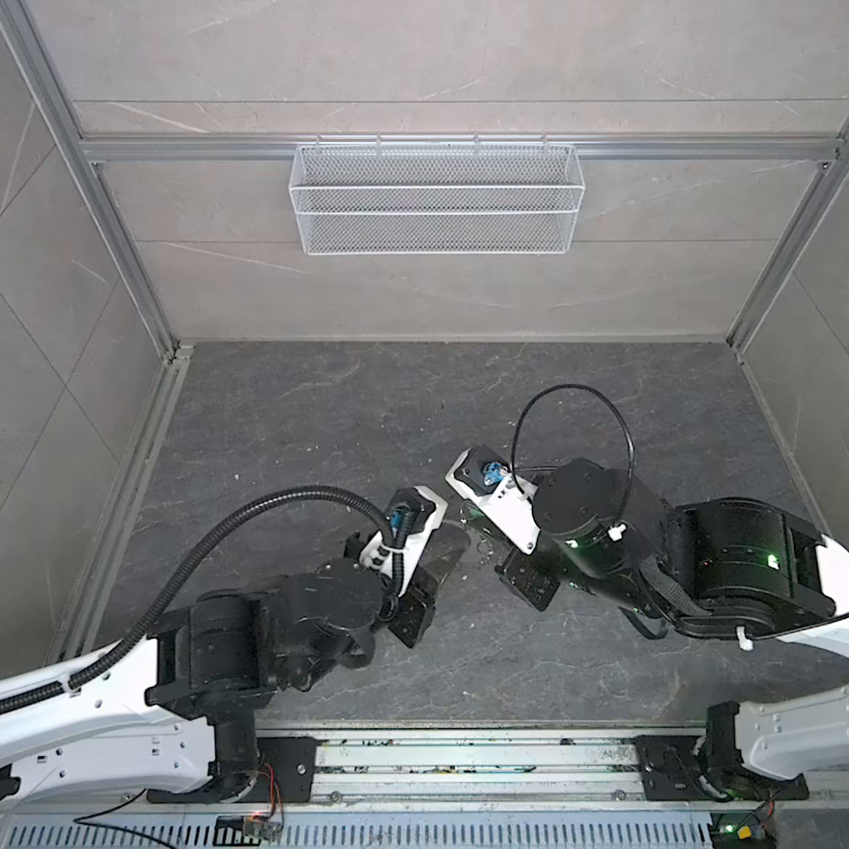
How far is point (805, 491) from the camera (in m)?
1.066
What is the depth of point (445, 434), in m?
1.085
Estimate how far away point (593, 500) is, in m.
0.380
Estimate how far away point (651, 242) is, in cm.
106.9
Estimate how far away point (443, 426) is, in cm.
110.3
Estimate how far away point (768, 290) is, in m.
1.139
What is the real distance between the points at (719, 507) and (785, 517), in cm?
4.0
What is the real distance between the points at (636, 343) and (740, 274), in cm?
22.6
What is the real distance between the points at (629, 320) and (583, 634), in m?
0.663
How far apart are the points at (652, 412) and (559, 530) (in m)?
0.811
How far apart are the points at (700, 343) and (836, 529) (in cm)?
43.4
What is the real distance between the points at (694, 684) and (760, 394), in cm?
64.1
